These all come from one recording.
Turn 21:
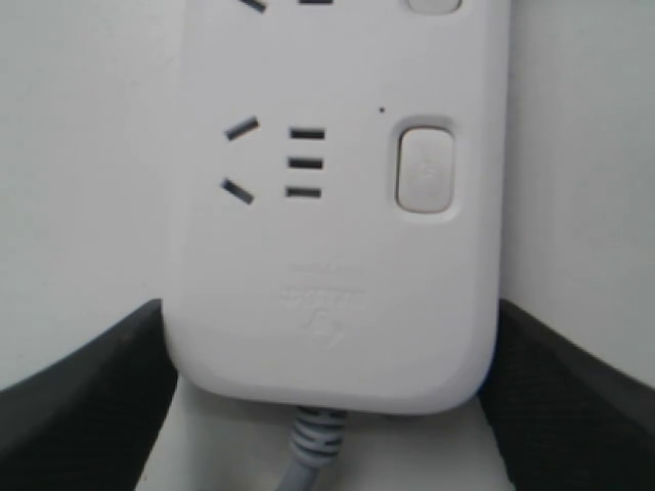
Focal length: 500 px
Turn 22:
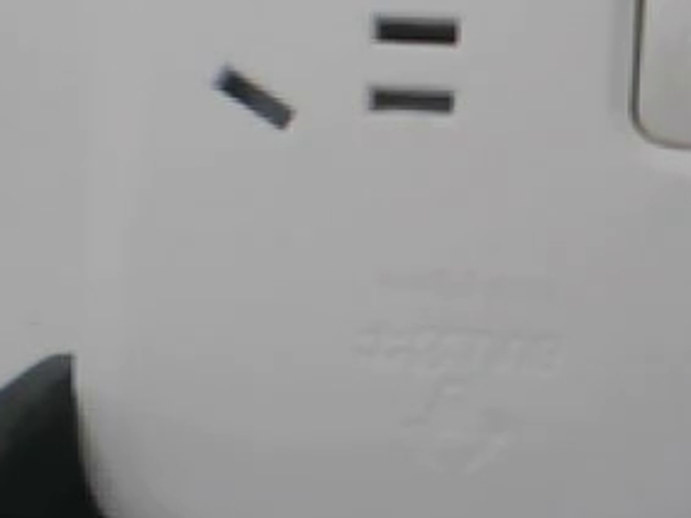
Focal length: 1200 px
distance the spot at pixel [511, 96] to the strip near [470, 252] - 14 mm
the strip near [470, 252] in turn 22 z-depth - 102 mm
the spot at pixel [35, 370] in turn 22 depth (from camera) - 120 mm
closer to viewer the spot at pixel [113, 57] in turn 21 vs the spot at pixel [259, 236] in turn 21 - the spot at pixel [259, 236] in turn 21
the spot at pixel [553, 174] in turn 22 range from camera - 101 mm
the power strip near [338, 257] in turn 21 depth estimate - 102 mm
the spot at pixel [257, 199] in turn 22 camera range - 106 mm
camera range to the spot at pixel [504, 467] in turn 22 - 101 mm
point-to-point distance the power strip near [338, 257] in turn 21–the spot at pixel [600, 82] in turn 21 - 83 mm
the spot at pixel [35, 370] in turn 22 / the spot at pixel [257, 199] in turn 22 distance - 30 mm
